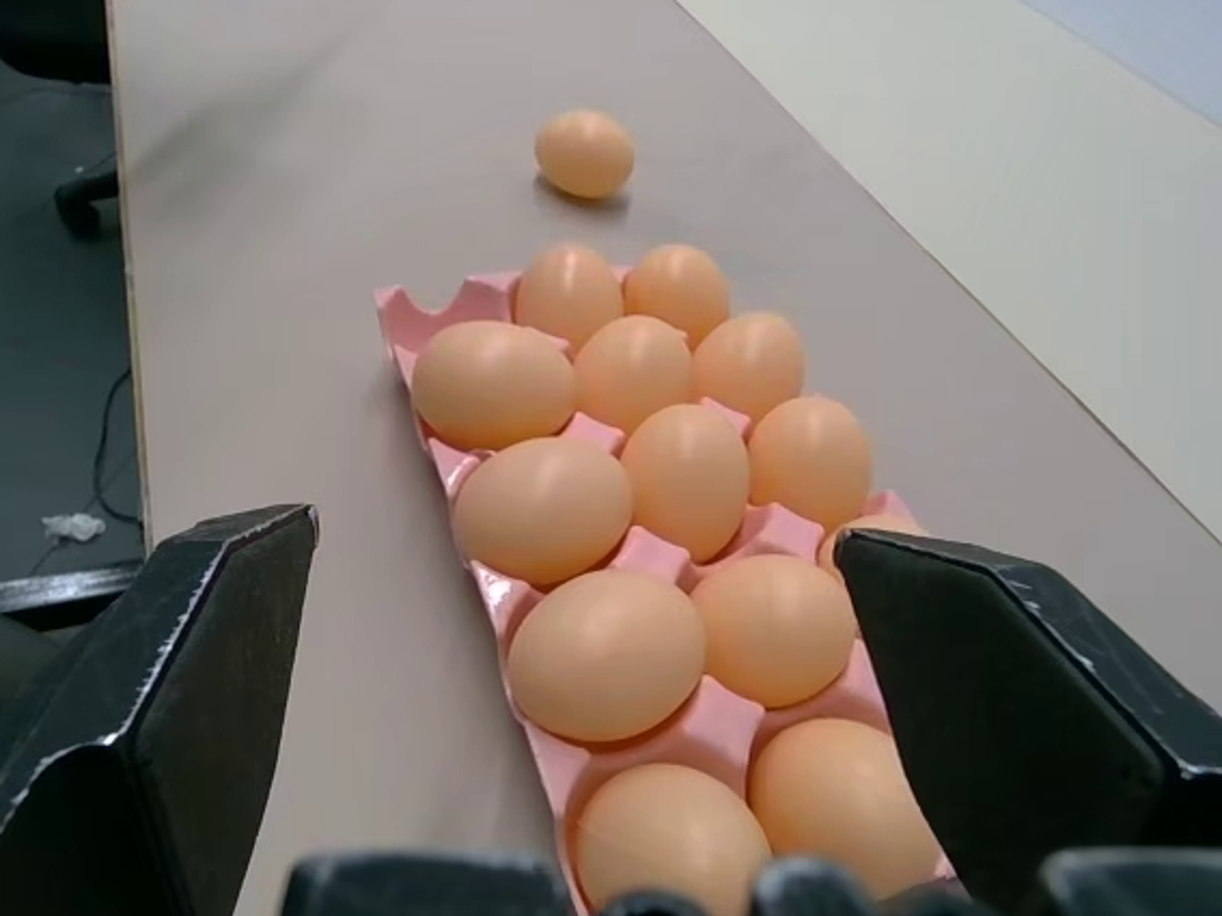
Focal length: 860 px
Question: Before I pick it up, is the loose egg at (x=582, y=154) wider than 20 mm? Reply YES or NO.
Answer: YES

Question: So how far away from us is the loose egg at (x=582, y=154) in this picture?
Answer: 38.8 cm

